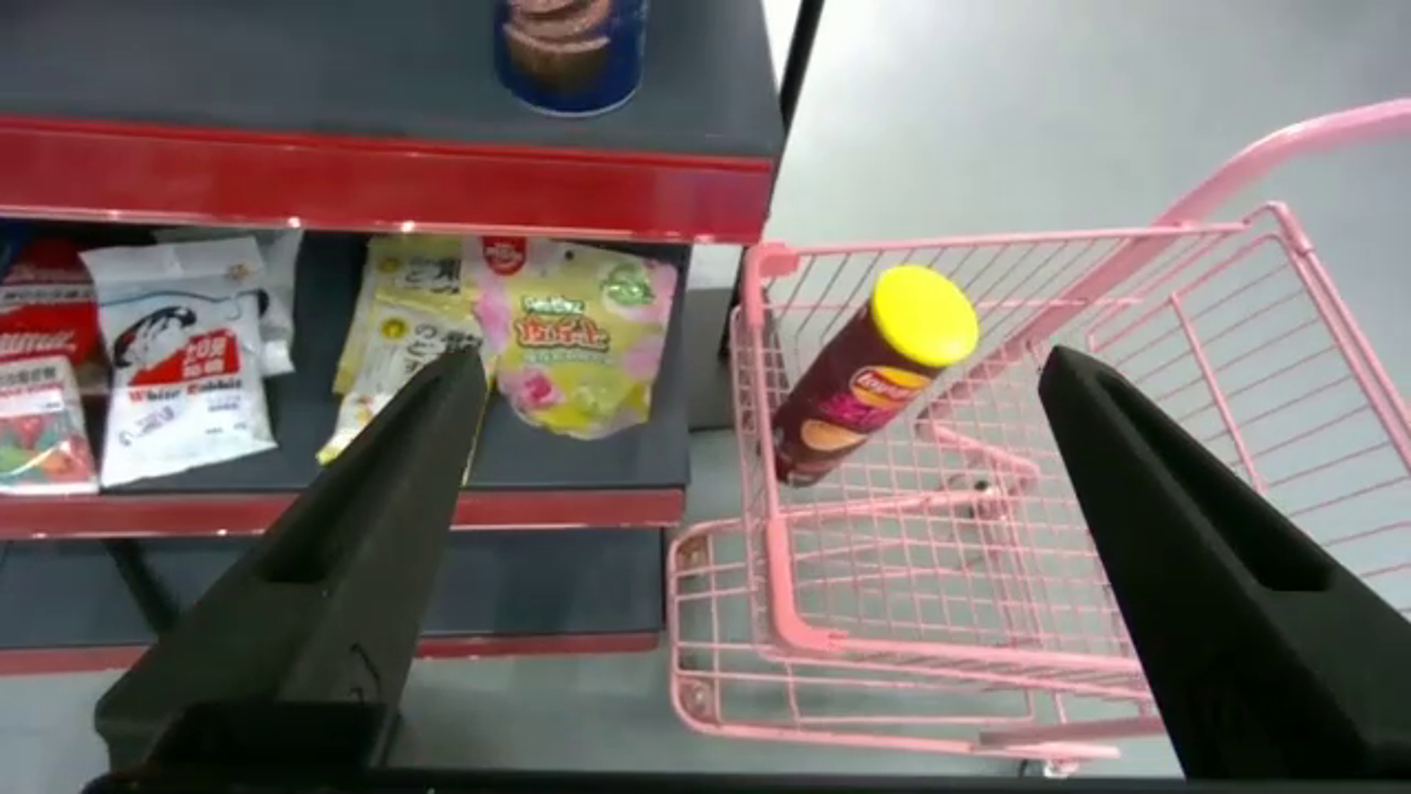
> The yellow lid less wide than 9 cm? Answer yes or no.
yes
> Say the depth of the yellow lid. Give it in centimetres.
43.1 cm
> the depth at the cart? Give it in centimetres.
113.3 cm
